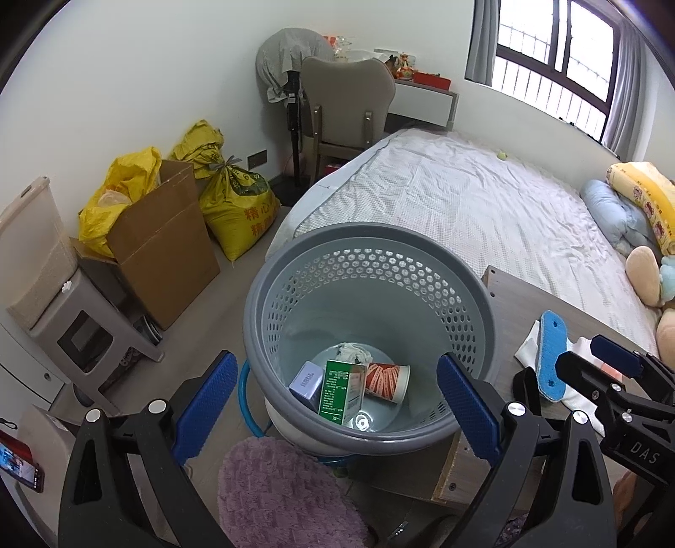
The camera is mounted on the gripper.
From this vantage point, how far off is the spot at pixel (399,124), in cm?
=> That's 126.1 centimetres.
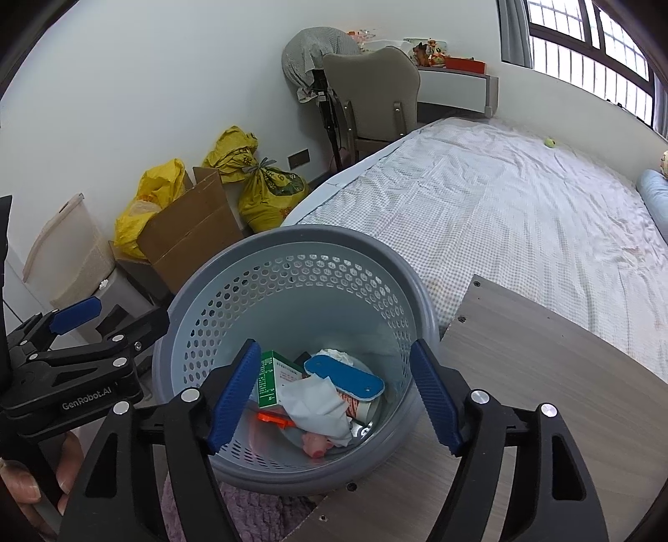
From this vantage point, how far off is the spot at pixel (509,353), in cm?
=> That's 18.2 centimetres.
